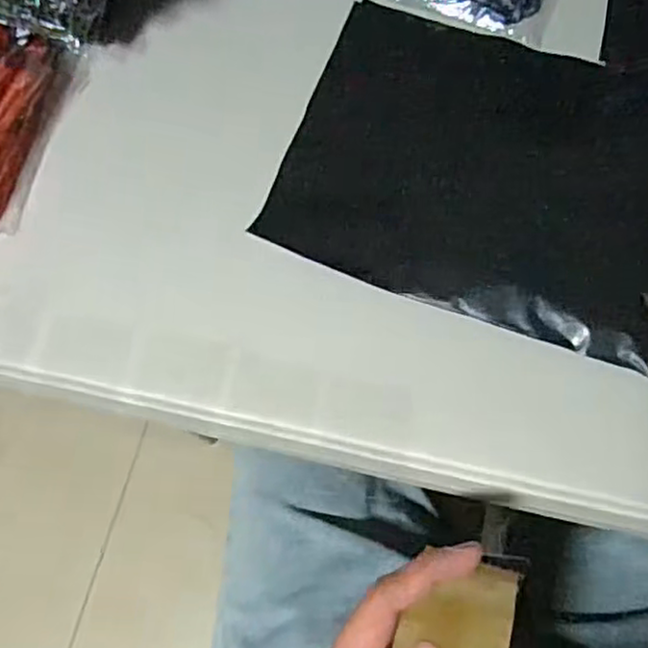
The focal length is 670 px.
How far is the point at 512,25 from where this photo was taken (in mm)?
422

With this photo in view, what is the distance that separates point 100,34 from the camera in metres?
0.445

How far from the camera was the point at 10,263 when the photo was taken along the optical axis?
0.407m

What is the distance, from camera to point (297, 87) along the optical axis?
16.83 inches

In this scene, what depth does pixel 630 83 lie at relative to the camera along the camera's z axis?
40.3 cm

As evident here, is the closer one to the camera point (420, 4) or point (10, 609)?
point (420, 4)

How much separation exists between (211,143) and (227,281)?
0.301ft

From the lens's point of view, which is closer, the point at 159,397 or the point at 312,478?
the point at 159,397

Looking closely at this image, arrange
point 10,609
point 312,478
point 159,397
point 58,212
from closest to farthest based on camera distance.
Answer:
point 159,397
point 58,212
point 312,478
point 10,609

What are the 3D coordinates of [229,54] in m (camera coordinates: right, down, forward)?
(-0.061, -0.178, 0.439)

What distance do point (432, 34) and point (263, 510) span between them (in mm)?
374

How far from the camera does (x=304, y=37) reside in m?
0.438

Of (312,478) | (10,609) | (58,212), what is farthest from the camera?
(10,609)

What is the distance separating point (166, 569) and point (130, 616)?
0.268ft

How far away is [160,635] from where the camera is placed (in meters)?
1.043

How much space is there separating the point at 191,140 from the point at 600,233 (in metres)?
0.251

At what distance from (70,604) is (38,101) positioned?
881 mm

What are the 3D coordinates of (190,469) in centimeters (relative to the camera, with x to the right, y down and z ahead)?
(-20.6, 22.7, 109.0)

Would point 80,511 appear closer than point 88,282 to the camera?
No

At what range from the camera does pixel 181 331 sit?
38.6cm

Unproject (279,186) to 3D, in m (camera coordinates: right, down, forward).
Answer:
(-0.026, -0.084, 0.403)

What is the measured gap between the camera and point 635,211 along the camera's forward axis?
1.210 ft

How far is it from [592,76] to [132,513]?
943 millimetres
